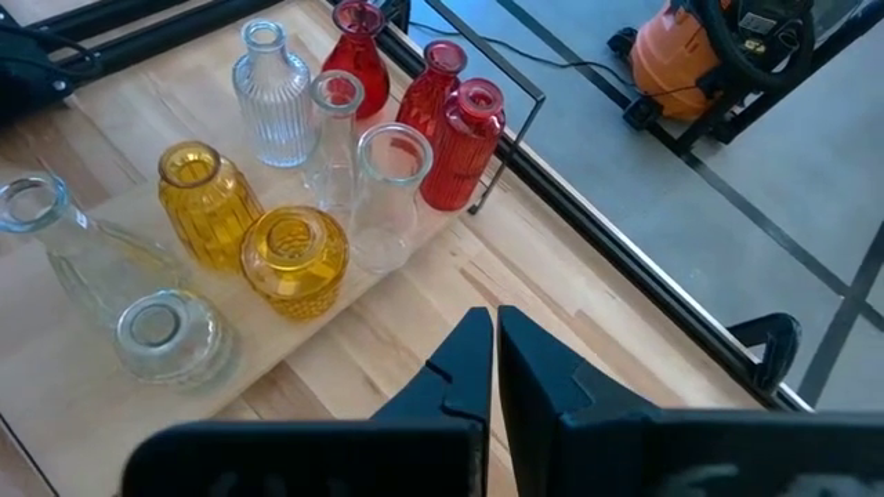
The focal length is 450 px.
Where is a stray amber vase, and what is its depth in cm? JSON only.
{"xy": [207, 195], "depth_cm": 29.2}
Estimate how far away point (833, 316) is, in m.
1.676
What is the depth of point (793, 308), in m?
1.653
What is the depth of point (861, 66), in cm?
239.8
